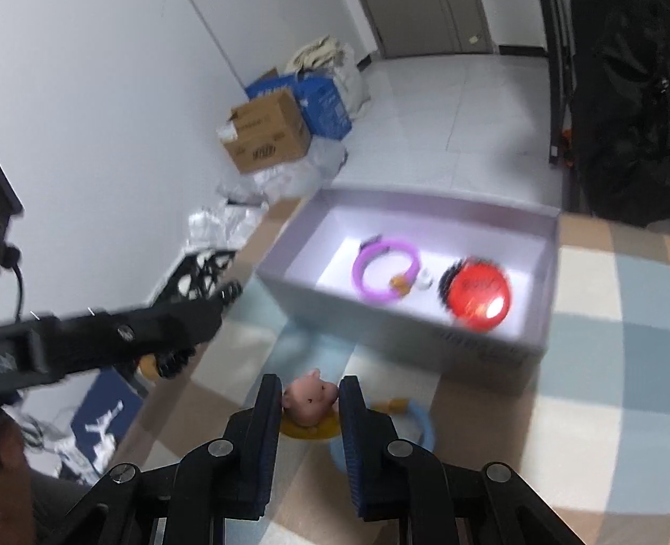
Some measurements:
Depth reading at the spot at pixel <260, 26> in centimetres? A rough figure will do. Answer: 117 cm
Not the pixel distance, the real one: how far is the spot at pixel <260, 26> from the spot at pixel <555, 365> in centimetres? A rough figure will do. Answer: 164 cm
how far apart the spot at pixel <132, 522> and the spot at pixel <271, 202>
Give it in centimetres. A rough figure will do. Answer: 107 cm
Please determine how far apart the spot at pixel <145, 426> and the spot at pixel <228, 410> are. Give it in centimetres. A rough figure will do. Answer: 9 cm
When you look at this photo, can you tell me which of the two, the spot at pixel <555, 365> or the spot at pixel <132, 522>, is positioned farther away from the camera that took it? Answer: the spot at pixel <555, 365>
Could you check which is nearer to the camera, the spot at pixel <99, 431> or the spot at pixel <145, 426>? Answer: the spot at pixel <145, 426>
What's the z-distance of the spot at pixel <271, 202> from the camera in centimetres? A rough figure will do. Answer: 106 cm
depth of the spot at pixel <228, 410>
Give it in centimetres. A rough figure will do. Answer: 22 cm
